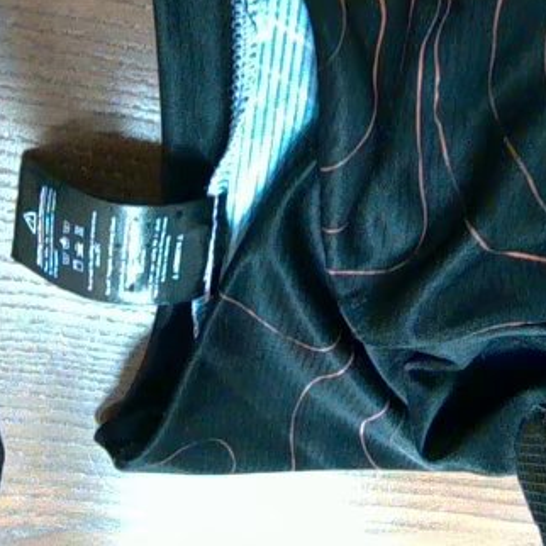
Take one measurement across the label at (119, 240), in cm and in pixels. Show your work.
Real span ≈ 4.7 cm
Endpoints: (17, 213), (207, 263)
Span in pixels = sqrt((207 - 17)^2 + (263 - 213)^2) = 196 px
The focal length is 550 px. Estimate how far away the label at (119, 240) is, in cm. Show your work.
Depth = focal length * real span / span in pixels = 550 * 4.7 / 196 = 13.2 cm
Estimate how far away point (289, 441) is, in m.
0.171
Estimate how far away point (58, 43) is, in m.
0.117
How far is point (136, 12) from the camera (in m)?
0.115
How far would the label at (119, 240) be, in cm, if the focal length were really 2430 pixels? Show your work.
Depth = focal length * real span / span in pixels = 2430 * 4.7 / 196 = 58.3 cm
